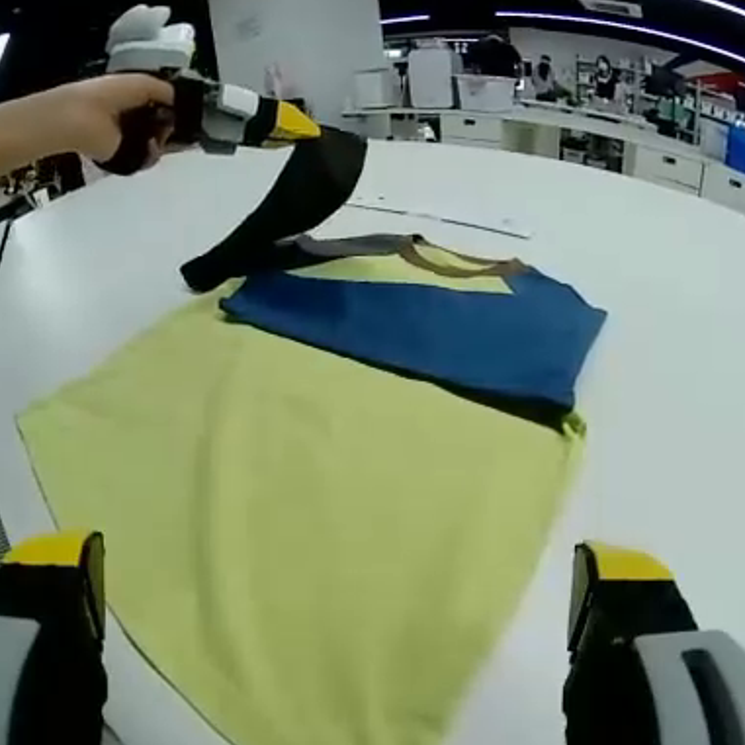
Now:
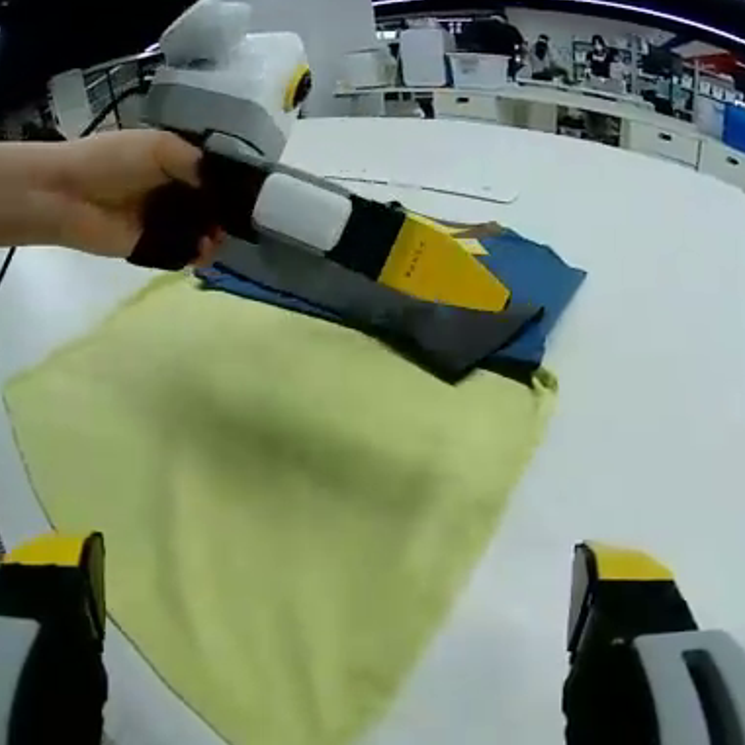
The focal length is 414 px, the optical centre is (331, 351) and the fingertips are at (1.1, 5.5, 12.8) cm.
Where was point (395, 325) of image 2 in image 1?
[425, 366]
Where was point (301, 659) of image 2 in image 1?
[347, 698]
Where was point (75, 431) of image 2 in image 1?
[98, 467]
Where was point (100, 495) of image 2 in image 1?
[128, 529]
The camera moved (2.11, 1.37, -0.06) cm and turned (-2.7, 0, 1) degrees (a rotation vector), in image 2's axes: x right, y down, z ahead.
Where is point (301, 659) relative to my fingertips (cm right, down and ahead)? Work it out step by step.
In image 1: (347, 698)
Lens distortion: too large to triangulate
Estimated depth ≈ 12.7 cm
Right of the camera ≈ -1.1 cm
Down from the camera ≈ 11.9 cm
From the fingertips = (right, down, depth) − fingertips = (-1.1, 11.9, 12.7) − (1.1, 5.5, 12.8) = (-2.2, 6.4, -0.1) cm
Between the fingers? no
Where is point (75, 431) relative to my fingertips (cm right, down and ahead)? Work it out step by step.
In image 1: (98, 467)
Lens distortion: too large to triangulate
Estimated depth ≈ 23.7 cm
Right of the camera ≈ -17.3 cm
Down from the camera ≈ 5.4 cm
From the fingertips = (right, down, depth) − fingertips = (-17.3, 5.4, 23.7) − (1.1, 5.5, 12.8) = (-18.4, -0.1, 10.9) cm
Between the fingers? no
